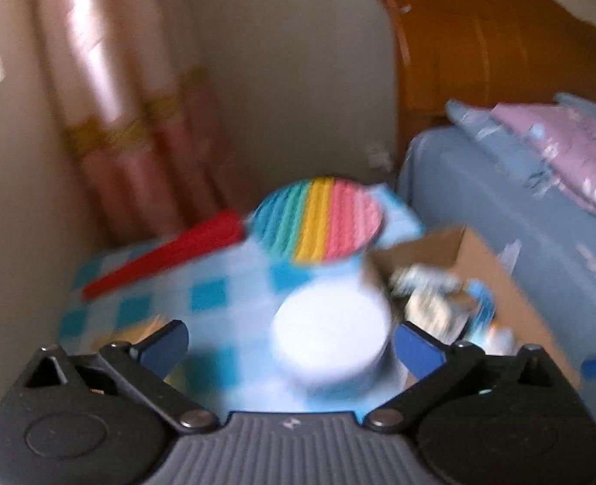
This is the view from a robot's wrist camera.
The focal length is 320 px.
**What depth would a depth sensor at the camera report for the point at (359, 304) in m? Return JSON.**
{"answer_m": 0.268}

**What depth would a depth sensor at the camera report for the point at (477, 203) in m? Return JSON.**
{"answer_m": 0.744}

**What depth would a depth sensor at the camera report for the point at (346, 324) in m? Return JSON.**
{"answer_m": 0.254}

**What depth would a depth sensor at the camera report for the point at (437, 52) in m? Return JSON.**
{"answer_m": 0.865}

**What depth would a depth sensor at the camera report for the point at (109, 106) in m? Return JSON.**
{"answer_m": 0.407}

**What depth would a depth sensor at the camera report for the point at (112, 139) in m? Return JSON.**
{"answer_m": 0.440}

